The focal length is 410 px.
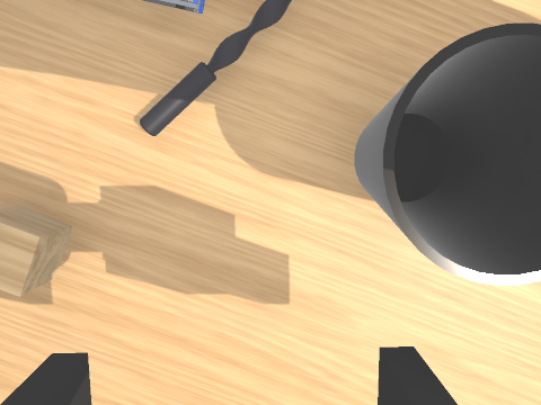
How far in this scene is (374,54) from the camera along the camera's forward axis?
19.6 centimetres

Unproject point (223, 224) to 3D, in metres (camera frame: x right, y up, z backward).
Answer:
(-0.024, -0.011, -0.207)

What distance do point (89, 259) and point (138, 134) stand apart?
0.069 meters

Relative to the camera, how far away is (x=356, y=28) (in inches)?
7.69

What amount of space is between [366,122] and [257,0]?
0.258ft

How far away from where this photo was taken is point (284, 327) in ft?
0.696

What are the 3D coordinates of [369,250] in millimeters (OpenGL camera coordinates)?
(51, -25, -207)

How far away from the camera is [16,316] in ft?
0.700

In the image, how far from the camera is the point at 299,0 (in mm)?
194

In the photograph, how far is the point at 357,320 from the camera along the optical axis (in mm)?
211

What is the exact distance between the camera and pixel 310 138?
20.1 centimetres

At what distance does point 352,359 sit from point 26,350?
17.2 centimetres

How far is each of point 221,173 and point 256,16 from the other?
7.6 centimetres

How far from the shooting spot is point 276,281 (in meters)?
0.210
